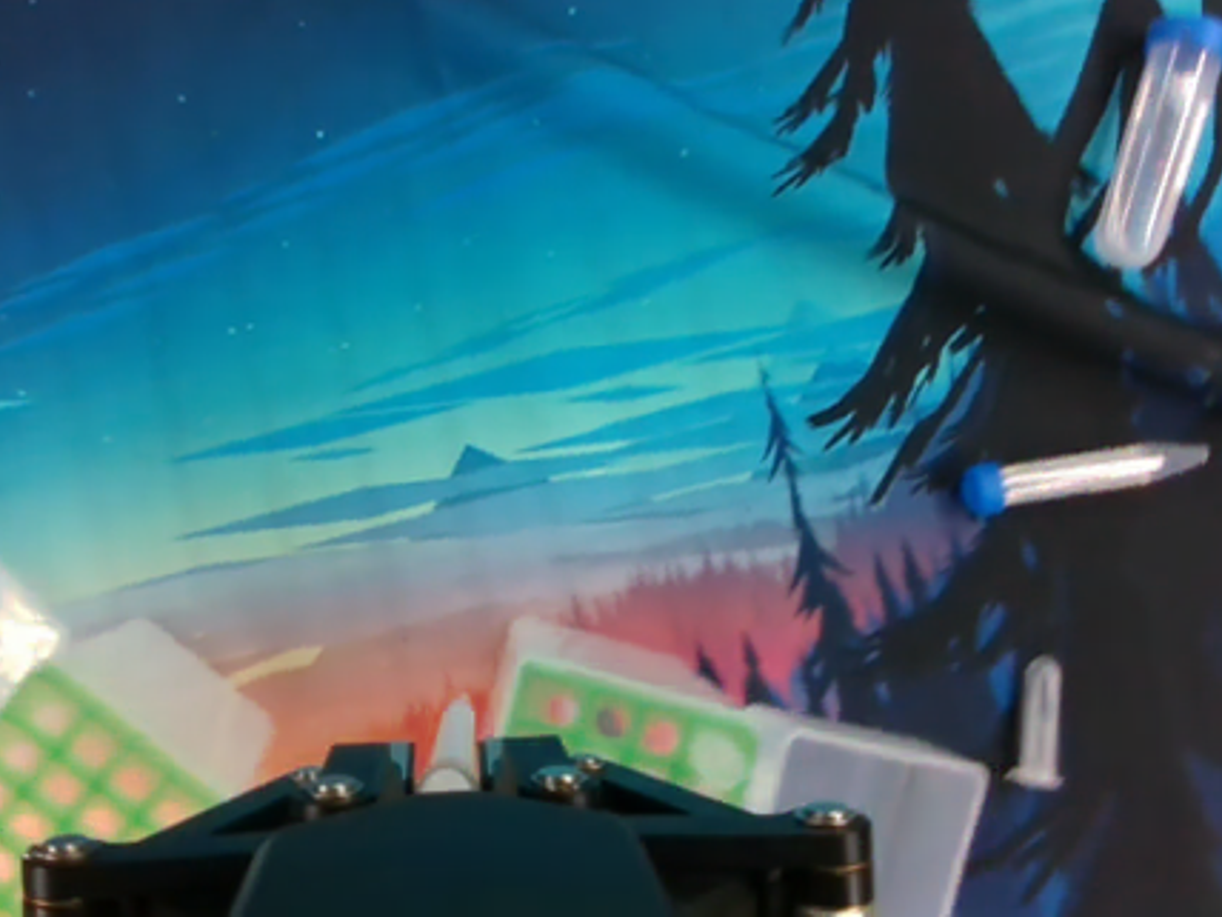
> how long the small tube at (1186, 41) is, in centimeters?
It's 10.7 centimeters long.
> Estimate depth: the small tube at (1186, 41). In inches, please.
I'd estimate 21.6 inches.
